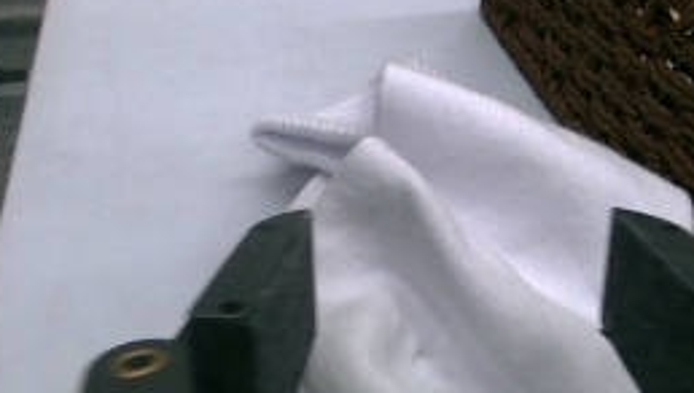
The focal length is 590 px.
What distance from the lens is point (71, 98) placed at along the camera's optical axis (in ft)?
0.769

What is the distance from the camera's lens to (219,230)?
194 millimetres

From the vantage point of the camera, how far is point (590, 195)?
156 mm

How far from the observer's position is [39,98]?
0.768 ft

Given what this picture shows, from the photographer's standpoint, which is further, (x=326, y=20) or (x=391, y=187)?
(x=326, y=20)

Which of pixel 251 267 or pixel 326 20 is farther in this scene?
pixel 326 20

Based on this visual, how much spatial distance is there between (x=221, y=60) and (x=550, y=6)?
138 mm

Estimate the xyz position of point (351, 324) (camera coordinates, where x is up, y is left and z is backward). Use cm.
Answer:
(-2.8, -0.1, -12.9)

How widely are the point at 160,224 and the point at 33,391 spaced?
60 millimetres

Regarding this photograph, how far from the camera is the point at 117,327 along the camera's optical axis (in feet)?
0.553

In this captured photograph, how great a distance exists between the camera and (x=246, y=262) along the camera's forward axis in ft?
0.276

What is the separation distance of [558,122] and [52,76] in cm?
20.3

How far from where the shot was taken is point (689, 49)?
16.7cm

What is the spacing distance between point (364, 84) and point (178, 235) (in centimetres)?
10.3

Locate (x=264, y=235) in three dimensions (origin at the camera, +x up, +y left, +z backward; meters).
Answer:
(-0.006, 0.013, -0.093)

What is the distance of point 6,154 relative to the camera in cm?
112.0

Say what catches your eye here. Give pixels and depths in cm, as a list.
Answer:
- white sock (477, 329): 13.0 cm
